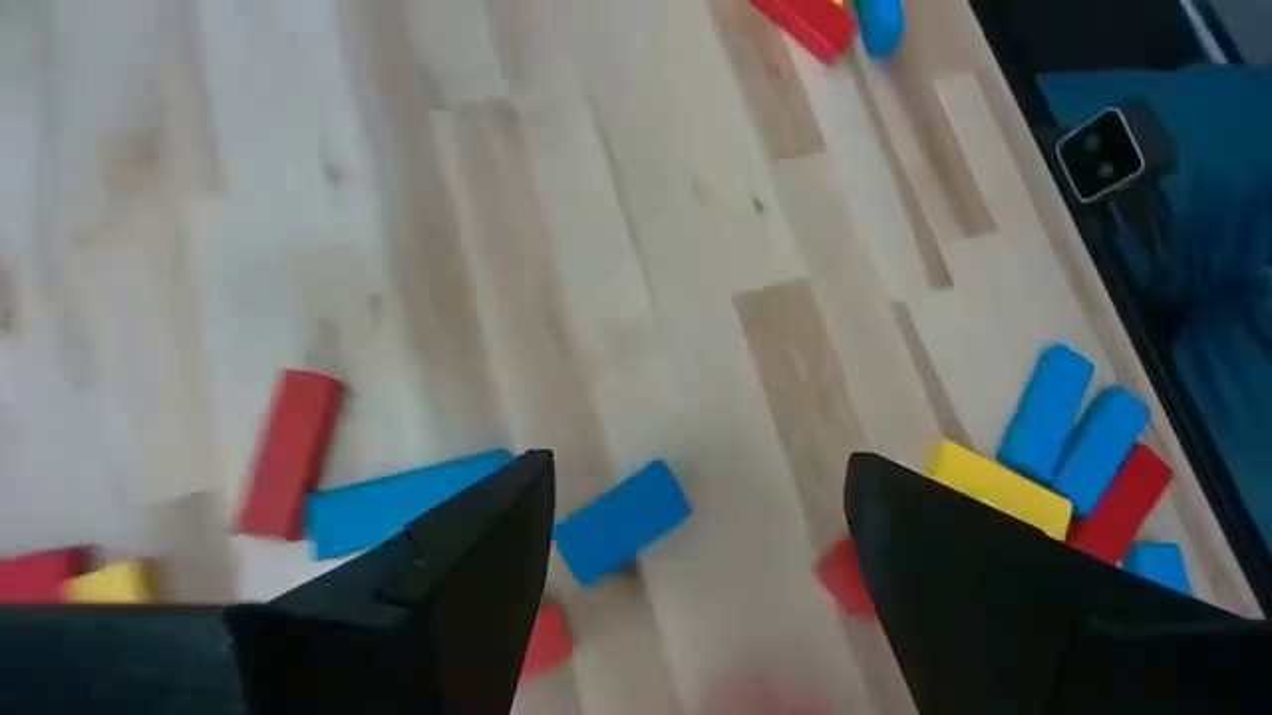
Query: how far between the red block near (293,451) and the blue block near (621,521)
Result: 5.9 inches
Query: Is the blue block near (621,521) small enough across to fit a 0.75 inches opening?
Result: nope
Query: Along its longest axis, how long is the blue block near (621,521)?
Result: 2.4 inches
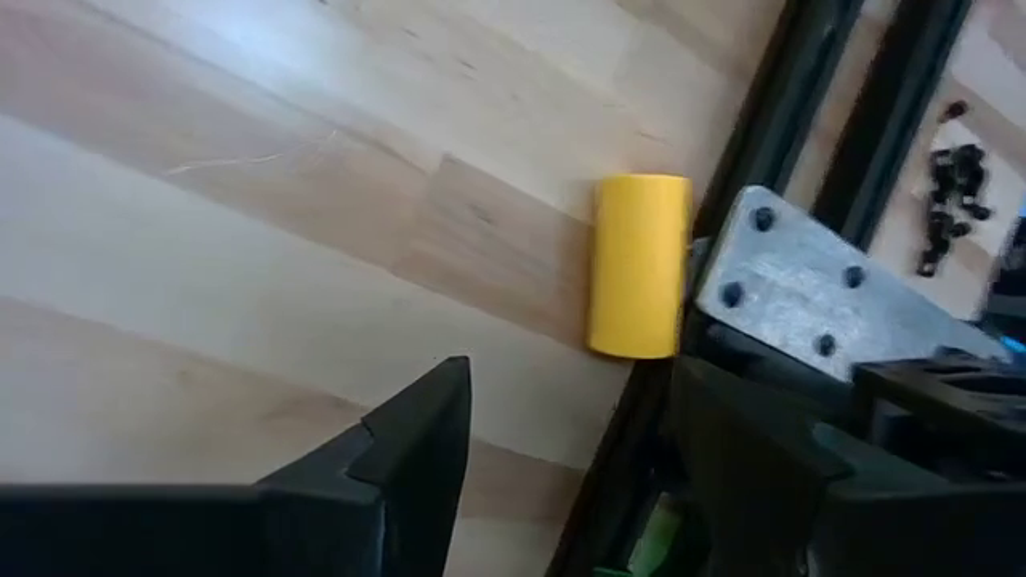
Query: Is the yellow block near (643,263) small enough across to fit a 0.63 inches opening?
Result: nope
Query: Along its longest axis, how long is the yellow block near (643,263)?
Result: 2.4 inches
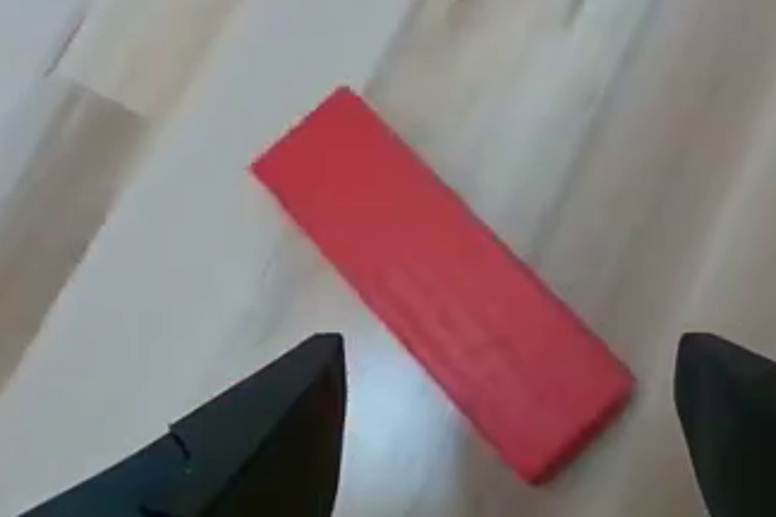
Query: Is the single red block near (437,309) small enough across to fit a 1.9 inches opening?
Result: yep
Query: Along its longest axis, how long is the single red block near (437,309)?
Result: 3.6 inches
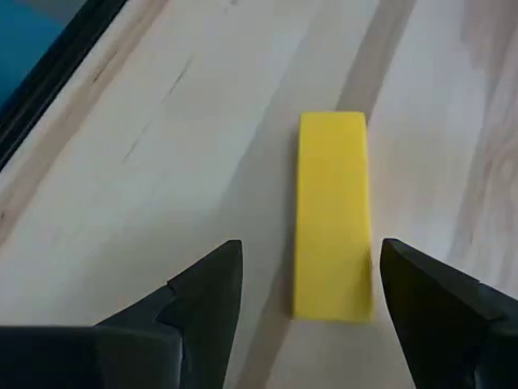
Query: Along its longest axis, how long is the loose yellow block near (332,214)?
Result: 2.9 inches
